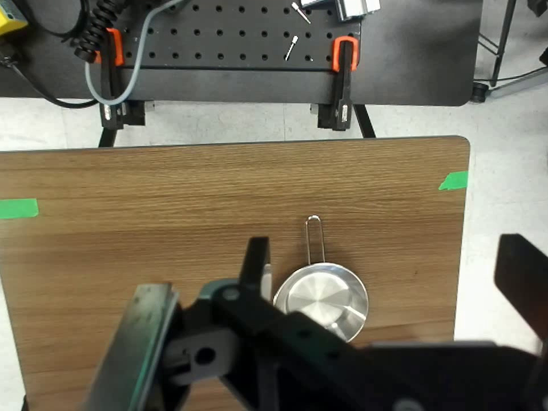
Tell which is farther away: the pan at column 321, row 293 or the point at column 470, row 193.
point at column 470, row 193

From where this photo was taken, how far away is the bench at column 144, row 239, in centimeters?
56.1

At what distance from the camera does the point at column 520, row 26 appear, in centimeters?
107.8

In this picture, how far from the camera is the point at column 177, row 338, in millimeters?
106

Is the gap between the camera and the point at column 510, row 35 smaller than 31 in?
no

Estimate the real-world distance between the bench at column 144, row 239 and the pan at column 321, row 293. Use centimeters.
24.9

